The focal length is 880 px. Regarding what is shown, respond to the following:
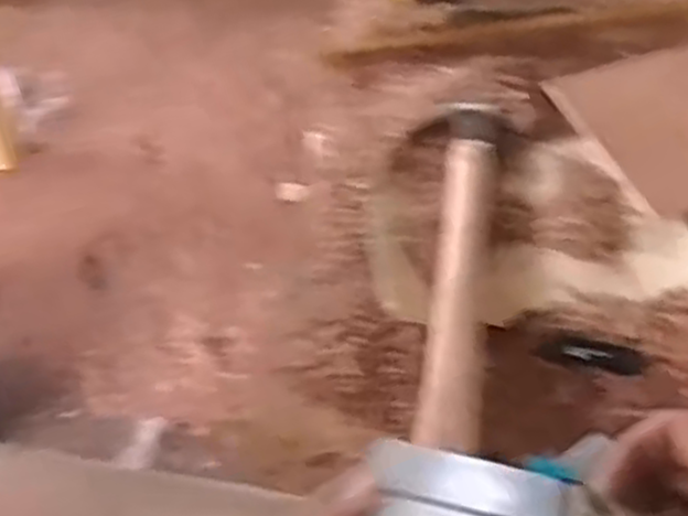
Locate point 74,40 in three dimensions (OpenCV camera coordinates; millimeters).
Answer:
(-698, -568, 2284)

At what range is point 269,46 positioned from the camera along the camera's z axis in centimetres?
216.8

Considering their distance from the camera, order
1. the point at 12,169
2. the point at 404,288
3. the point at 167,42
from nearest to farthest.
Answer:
1. the point at 404,288
2. the point at 12,169
3. the point at 167,42

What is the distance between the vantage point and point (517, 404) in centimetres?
77.6

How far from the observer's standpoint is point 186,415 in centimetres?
166.4

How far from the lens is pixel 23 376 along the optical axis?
5.412ft

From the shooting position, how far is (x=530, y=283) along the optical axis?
817 millimetres

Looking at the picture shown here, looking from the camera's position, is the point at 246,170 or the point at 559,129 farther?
the point at 246,170

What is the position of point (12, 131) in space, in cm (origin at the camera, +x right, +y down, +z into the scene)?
(-72.8, -28.0, 195.2)

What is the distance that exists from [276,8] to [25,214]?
30.89 inches

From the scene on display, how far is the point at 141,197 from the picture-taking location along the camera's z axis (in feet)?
6.36

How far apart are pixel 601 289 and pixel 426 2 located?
15.66 inches

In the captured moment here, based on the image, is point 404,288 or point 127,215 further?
point 127,215

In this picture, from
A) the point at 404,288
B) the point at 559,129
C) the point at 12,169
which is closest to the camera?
the point at 404,288

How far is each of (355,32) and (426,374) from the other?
448 millimetres

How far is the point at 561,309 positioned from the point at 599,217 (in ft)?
0.40

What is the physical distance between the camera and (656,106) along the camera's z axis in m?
0.92

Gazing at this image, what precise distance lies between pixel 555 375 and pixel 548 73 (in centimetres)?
37.7

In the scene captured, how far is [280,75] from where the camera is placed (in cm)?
217.7

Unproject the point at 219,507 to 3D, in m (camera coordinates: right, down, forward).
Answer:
(-0.081, 0.163, 0.591)

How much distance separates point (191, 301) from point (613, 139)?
3.463 feet

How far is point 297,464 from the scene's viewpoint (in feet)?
2.40
